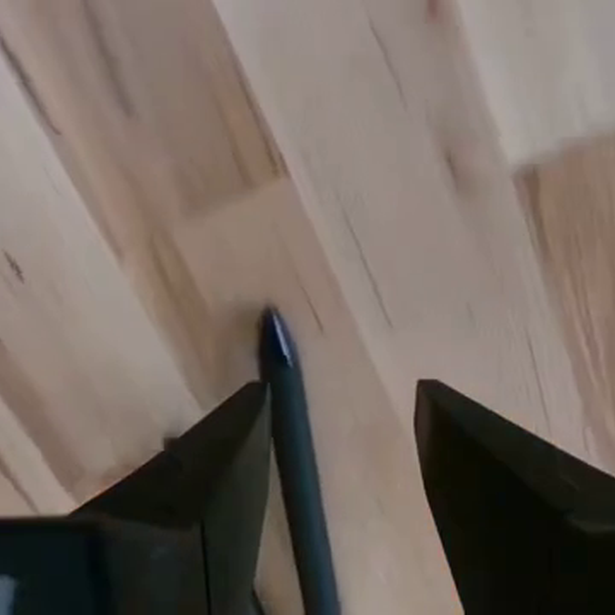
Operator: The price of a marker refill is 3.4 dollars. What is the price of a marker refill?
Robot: 3.4 dollars
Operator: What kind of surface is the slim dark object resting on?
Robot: A light wooden surface
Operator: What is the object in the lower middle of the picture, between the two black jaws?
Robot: It is a slim, dark, pen-like object with a tapered tip.
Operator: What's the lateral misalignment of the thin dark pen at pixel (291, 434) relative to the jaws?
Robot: Left 1.1 cm.
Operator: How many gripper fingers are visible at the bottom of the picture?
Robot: Two gripper fingers
